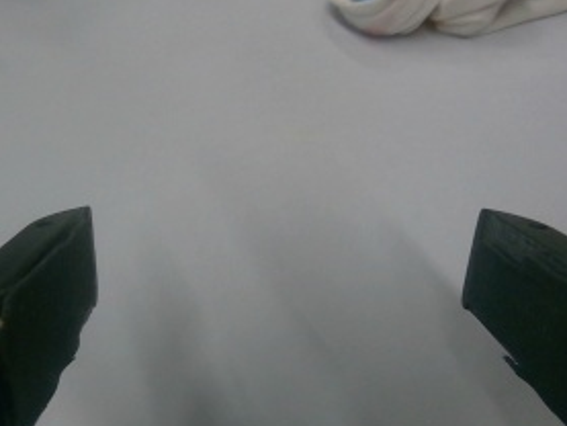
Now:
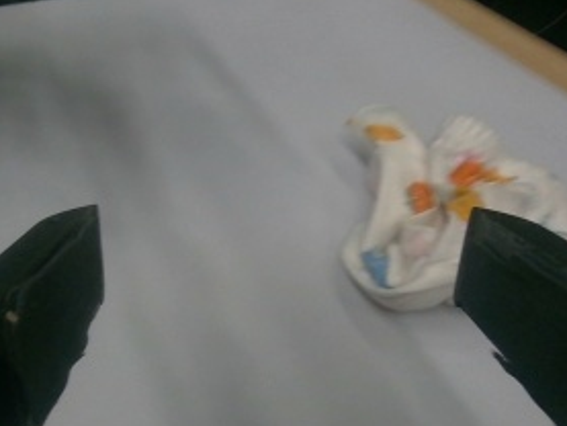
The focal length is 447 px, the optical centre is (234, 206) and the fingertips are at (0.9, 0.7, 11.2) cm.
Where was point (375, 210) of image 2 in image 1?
out of view
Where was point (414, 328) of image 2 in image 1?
[406, 53]
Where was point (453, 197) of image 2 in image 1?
out of view
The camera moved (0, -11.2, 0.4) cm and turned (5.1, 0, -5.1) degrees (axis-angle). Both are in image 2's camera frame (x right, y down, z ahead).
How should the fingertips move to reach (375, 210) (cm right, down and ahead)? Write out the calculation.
In image 1: out of view, so can't triangulate
Depth ≈ 23.8 cm
Right of the camera = (x − centre x) × depth / focal length = (375 − 234) × 23.8 / 447 = 7.5 cm
Down from the camera = (y − centre y) × depth / focal length = (210 − 206) × 23.8 / 447 = 0.2 cm
Offset = (right, down, depth) − fingertips = (7.5, 0.2, 23.8) − (0.9, 0.7, 11.2) = (6.6, -0.5, 12.6) cm
Between the fingers? no
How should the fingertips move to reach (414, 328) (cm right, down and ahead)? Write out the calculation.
In image 1: (406, 53)
Lens distortion: small
Without the rotation = (406, 53) rotated by (-5.1, 0, 5.1) degrees = (413, 112)
Disparity in y = 112 − 328 = -216 px
Pixels from centre = 112 − 206 = -94 px
Depth = (focal length × move down − pixels from centre × move ahead) / disparity = (447 × (-11.2) − (-94) × 0.4) / (-216) = (-5006.4 − (-37.6)) / (-216) = -4968.8 / (-216) = 23.0 cm
Right of the camera = (x − centre x) × depth / focal length = (414 − 234) × 23.0 / 447 = 9.3 cm
Down from the camera = (y − centre y) × depth / focal length = (328 − 206) × 23.0 / 447 = 6.3 cm
Offset = (right, down, depth) − fingertips = (9.3, 6.3, 23.0) − (0.9, 0.7, 11.2) = (8.4, 5.6, 11.8) cm
Between the fingers? no
